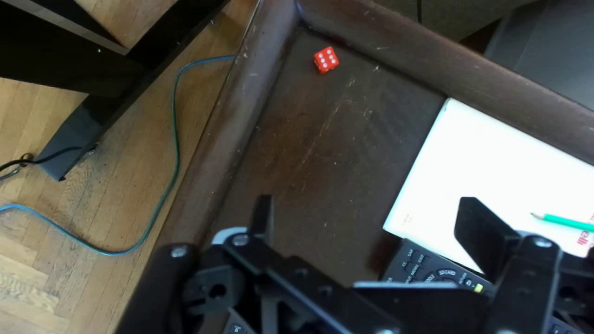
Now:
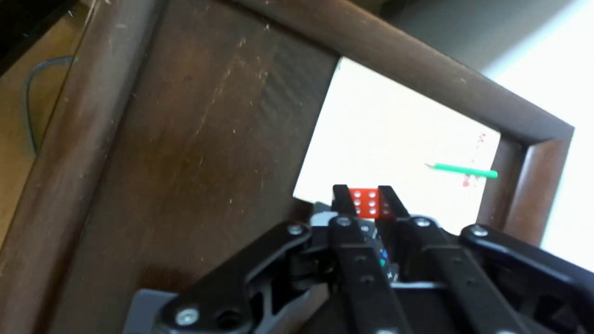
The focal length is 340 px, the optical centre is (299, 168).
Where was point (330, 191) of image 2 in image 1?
[424, 230]
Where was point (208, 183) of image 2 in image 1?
[307, 206]
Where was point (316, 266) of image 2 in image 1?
on the gripper
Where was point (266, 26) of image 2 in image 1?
[376, 67]
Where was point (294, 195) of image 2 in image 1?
[384, 227]
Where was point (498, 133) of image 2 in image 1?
out of view
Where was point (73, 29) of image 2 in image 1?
[212, 34]
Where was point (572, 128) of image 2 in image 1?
out of view
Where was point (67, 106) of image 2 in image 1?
[208, 138]
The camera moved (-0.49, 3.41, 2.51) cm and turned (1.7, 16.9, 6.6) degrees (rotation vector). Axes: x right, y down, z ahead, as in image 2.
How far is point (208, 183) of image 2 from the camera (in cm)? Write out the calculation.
Match in image 1: (307, 206)
Lens distortion: small
Without the rotation = (307, 206) rotated by (-1.7, -16.9, -6.6) degrees = (210, 223)
Parallax in y = 223 - 183 = 40 px
Pixels from centre = 223 - 168 = 55 px
Depth = (focal length * move down - pixels from centre * move ahead) / parallax = (340 * 3.41 - 55 * 2.51) / 40 = (1159.4 - 138.05) / 40 = 1021.35 / 40 = 25.5 cm
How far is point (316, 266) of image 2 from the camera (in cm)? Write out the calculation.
Match in image 1: it moves with the camera, so can't triangulate
Estimated depth ~ 12.2 cm
